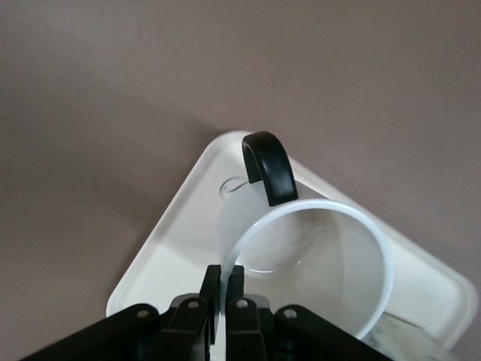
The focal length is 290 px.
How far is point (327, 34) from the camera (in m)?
0.26
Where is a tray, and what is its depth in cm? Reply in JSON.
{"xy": [433, 297], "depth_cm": 28.9}
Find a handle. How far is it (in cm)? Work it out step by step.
Location: (266, 159)
Endpoints: (259, 132), (278, 204)
Apparent size = sqrt((278 - 259)**2 + (204 - 132)**2) = 74 px
True size ~ 4.0 cm
Depth = focal length * true size / apparent size = 290 * 4.0 / 74 = 15.7 cm
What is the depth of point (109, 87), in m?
0.25
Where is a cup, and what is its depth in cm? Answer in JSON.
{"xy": [313, 252], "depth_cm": 21.4}
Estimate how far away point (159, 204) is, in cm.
26.1
